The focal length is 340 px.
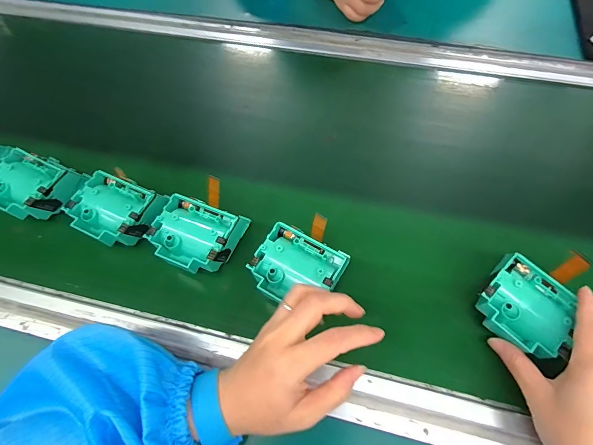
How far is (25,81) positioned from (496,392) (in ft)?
2.326

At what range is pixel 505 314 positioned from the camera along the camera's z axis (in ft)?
0.916

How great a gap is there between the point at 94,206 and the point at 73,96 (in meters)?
0.319

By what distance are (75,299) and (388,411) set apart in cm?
31.6

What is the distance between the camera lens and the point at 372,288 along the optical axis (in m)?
0.328

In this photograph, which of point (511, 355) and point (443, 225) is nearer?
point (511, 355)

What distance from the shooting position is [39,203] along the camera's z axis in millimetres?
361

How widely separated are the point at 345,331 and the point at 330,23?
476mm

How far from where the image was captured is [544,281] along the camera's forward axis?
0.284 m

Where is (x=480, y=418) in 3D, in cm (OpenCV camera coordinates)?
(14.9, 15.8, 27.0)

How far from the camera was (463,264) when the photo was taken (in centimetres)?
33.7

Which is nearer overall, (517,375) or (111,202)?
(517,375)

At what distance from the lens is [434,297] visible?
1.052 feet

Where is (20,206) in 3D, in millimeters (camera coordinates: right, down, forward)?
(-280, -16, 350)

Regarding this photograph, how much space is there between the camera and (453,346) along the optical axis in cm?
30.1

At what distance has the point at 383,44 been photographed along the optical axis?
0.485 metres

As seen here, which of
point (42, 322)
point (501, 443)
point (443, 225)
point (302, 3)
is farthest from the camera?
point (302, 3)

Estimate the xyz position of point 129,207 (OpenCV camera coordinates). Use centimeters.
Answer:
(-16.6, -1.5, 34.1)

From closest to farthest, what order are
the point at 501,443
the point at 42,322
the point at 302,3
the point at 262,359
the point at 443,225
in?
the point at 262,359 → the point at 501,443 → the point at 42,322 → the point at 443,225 → the point at 302,3

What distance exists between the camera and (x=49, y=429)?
241 mm

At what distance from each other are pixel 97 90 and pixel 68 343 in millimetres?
412

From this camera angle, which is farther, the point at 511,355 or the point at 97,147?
the point at 97,147

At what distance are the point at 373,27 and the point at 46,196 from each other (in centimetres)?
48.6
